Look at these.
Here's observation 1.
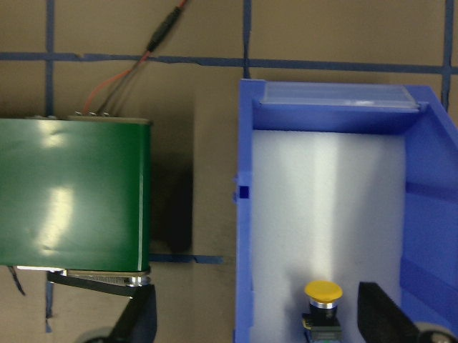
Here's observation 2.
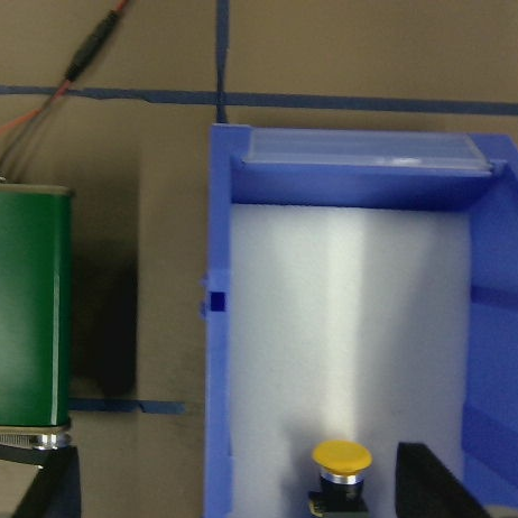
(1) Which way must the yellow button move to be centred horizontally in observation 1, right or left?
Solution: left
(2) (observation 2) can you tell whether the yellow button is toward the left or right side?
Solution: right
